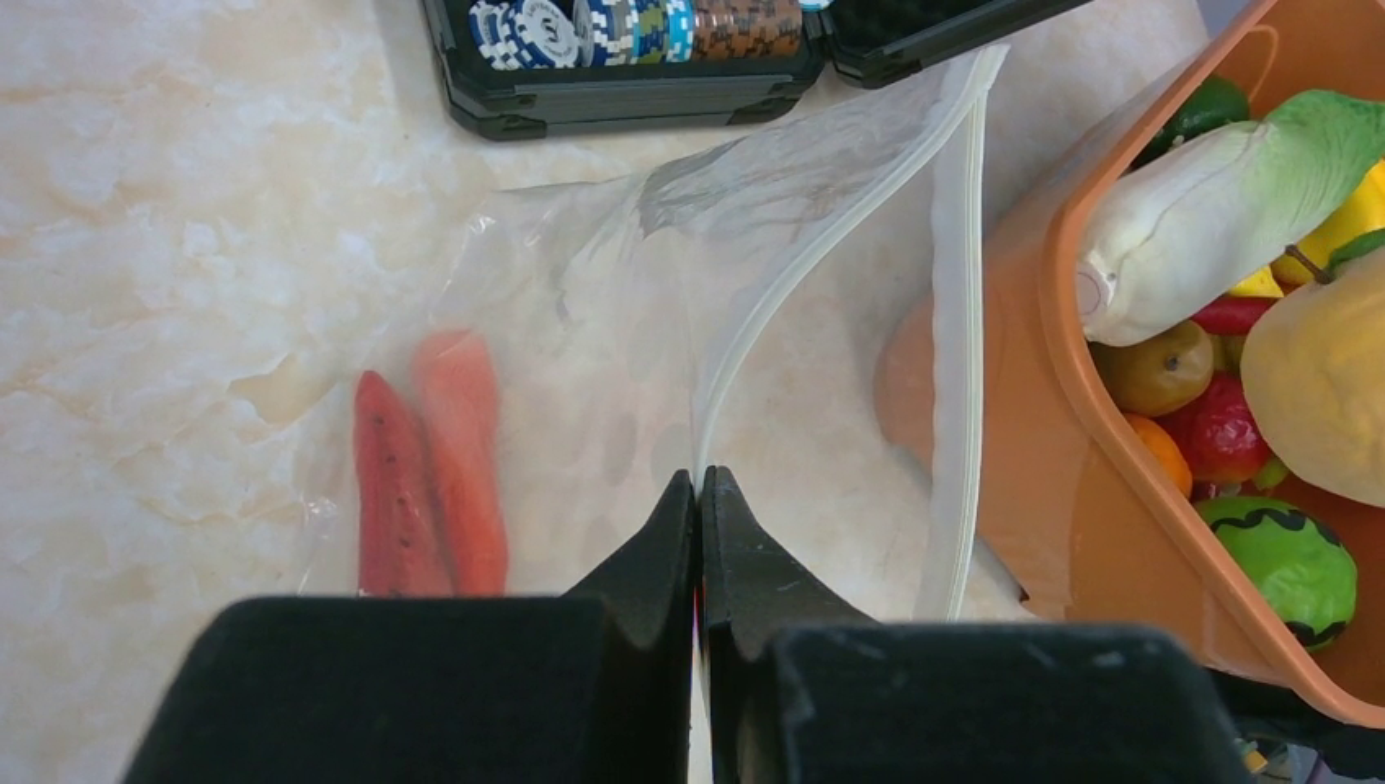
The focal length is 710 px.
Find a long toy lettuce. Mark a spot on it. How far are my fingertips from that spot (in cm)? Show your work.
Where the fingertips would meet: pixel (704, 484), depth ≈ 14.9 cm
Long toy lettuce: pixel (1199, 219), depth ≈ 30.5 cm
Forward = object depth - fingertip depth = 30.5 - 14.9 = 15.6 cm
Right of the fingertips ≈ 21.7 cm
Down from the fingertips ≈ -9.5 cm
Total distance = sqrt(forward^2 + right^2 + down^2) = sqrt(15.6^2 + 21.7^2 + (-9.5)^2) = 28.4 cm
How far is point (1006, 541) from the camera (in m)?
0.40
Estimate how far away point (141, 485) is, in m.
0.30
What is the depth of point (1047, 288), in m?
0.28
